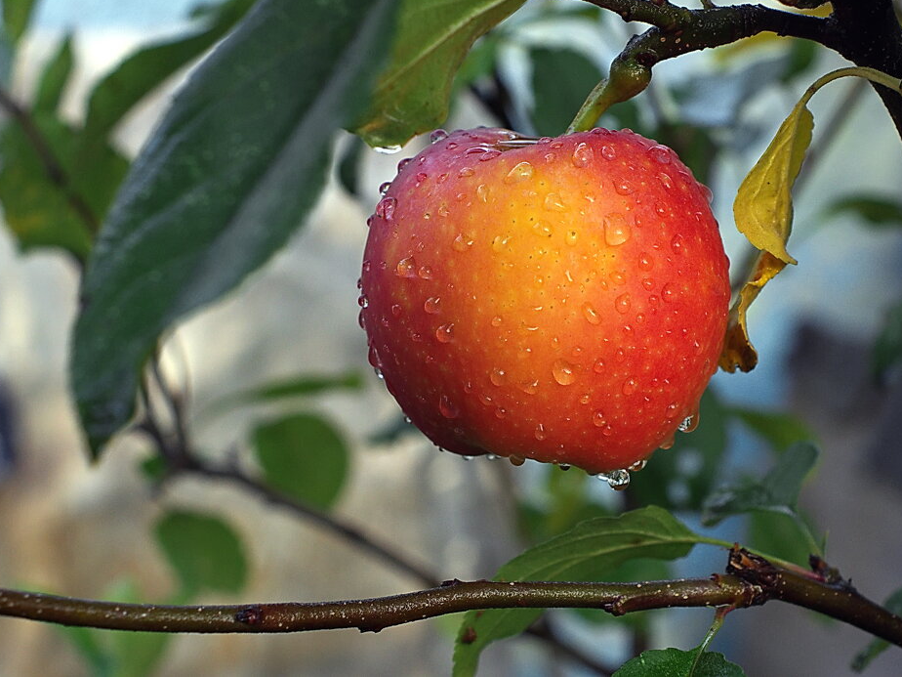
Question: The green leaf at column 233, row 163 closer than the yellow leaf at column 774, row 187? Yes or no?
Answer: Yes.

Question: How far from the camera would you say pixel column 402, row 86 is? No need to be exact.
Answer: Approximately 287 mm.

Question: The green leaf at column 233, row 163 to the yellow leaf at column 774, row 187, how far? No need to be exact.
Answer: Somewhere around 109 mm.

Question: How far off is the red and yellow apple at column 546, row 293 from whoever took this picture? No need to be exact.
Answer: The camera is 303 mm from the red and yellow apple at column 546, row 293.

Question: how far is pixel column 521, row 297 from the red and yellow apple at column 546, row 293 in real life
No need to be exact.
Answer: Close to 5 mm.

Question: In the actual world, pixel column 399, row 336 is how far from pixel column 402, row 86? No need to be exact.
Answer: I'd say 51 mm.

